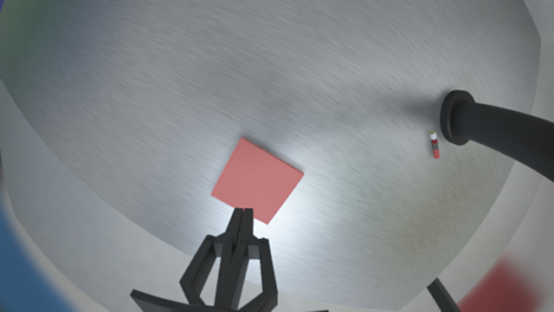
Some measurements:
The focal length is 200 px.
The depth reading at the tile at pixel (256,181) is 25.6 centimeters.
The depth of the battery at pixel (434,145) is 24.1 centimeters.
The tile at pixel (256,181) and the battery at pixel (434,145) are 27.0 centimeters apart.
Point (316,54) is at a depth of 21.6 centimeters.
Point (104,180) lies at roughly 26.5 centimeters from the camera.
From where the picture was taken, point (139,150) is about 24.9 centimeters away.
